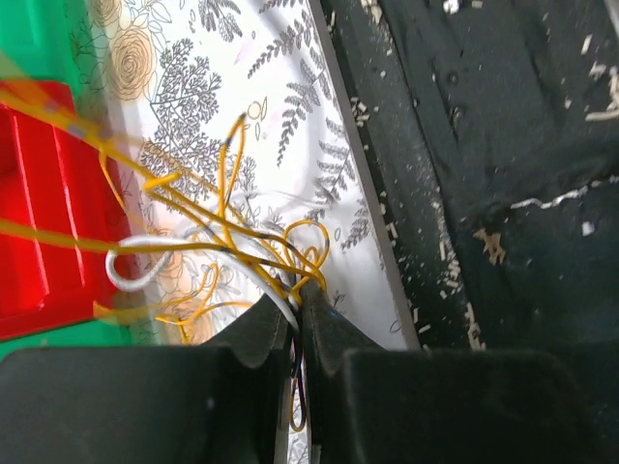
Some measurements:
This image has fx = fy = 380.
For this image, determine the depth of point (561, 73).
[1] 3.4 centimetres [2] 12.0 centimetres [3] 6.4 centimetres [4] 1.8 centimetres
2
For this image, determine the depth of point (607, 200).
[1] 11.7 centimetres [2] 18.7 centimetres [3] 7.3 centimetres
1
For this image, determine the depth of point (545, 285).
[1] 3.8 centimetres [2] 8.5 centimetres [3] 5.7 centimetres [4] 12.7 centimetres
4
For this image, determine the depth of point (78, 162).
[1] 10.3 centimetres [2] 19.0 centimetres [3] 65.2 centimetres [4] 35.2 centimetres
2
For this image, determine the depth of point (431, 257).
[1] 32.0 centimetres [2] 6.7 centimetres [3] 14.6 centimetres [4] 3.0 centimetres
3
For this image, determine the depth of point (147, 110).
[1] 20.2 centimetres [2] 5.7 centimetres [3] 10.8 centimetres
1
